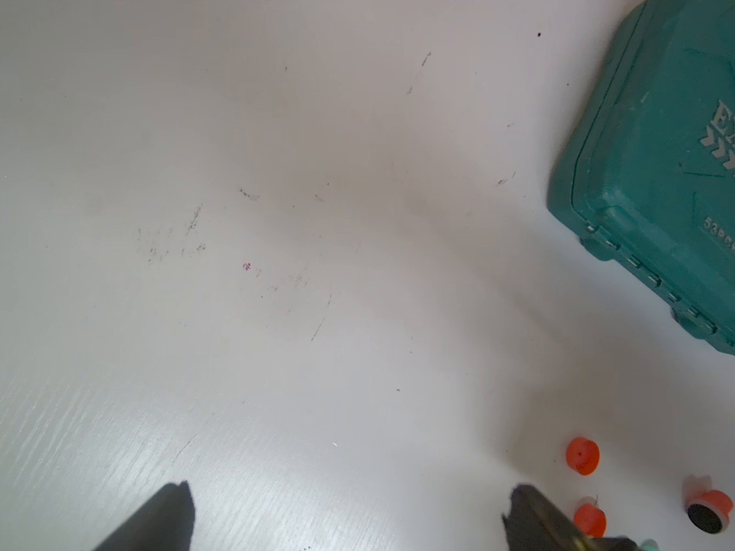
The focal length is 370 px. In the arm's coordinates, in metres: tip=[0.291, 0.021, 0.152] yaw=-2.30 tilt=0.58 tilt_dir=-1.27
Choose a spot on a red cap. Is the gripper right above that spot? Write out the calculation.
Red cap: pixel (583, 451)
Where the gripper would land: (277, 385)
Offset right in the image ≈ 0.244 m
Offset up in the image ≈ -0.065 m
Image right, in the arm's axes = (cos(yaw), sin(yaw)) = (cos(-2.30), sin(-2.30)) = (-0.666, -0.746)
Image up, in the arm's axes = (-sin(yaw), cos(yaw)) = (0.746, -0.666)
Move = offset right × image right + offset up × image up = 0.244 × (-0.666, -0.746) + (-0.065) × (0.746, -0.666) = (-0.211, -0.139) m
Goal = tip + move = (0.291, 0.021) + (-0.211, -0.139) = (0.080, -0.118) m
Distance to move = √((-0.211)² + (-0.139)²) = 0.253 m
Lined up (within 0.02 m)? 0.253 ≥ 0.02, so no
